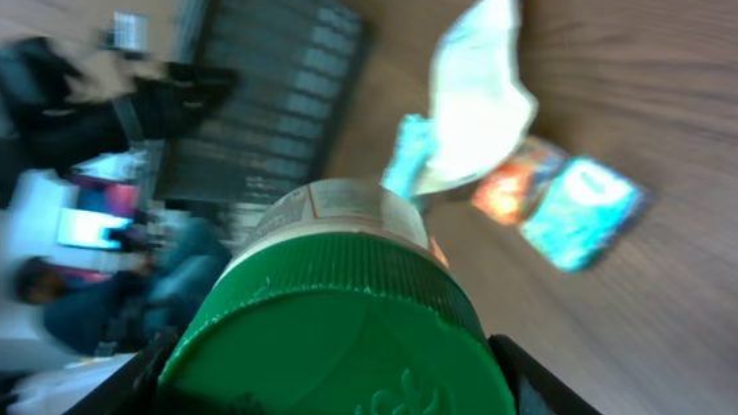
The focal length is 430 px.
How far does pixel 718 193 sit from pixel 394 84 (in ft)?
1.368

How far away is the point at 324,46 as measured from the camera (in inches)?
24.99

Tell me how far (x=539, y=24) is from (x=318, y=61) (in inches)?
13.12

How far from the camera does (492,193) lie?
0.380 meters

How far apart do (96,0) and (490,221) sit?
4.262ft

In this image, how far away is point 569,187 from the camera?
32.4 cm

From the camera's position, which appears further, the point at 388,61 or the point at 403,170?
the point at 388,61

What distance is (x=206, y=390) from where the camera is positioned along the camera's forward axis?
68 millimetres

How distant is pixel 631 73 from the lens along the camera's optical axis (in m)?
0.333

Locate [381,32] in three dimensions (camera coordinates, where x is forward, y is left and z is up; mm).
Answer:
(677, -19, 279)

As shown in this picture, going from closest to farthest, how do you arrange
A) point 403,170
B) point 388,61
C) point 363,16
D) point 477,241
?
1. point 477,241
2. point 403,170
3. point 388,61
4. point 363,16

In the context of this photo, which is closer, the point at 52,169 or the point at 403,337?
the point at 403,337

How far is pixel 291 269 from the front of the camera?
0.070 meters

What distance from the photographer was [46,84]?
0.382 metres

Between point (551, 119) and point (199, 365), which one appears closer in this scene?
point (199, 365)

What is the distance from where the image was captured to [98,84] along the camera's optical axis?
16.30 inches

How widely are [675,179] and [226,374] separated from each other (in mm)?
326

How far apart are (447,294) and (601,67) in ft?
1.161

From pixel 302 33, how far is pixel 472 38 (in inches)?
11.06

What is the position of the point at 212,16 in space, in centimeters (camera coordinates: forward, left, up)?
(54.0, 20.3, 24.8)

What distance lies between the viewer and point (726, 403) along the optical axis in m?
0.252

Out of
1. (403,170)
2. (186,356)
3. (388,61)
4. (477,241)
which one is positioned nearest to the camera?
(186,356)

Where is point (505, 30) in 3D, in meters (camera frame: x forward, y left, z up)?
(0.391, -0.123, 0.161)
